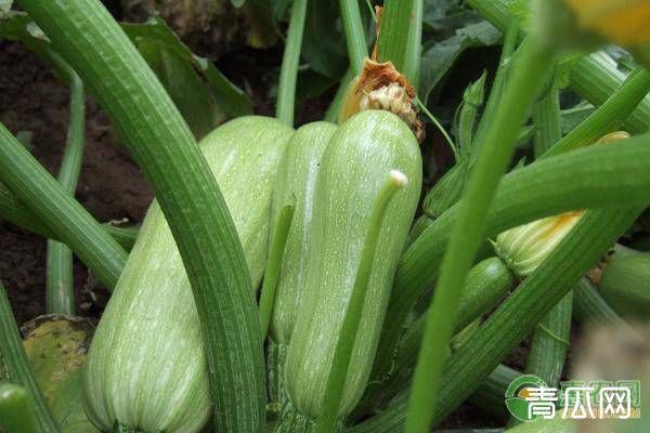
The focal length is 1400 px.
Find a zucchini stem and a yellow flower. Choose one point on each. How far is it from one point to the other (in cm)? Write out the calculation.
Zucchini stem: at (67, 183), depth ≈ 111.0 cm
Yellow flower: at (540, 232), depth ≈ 92.3 cm
Offset in the image plane ≈ 34.7 cm
Depth offset = 111.0 − 92.3 = 18.7 cm
Straight-line distance = √(offset in the image plane² + depth offset²) = √(34.7² + 18.7²) = 39.4 cm
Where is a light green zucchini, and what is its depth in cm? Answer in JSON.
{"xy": [343, 251], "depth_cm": 89.4}
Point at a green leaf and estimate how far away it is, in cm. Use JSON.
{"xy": [189, 78], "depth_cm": 118.0}
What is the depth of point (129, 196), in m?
1.260
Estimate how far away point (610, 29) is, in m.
0.589
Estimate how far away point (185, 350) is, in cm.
89.4
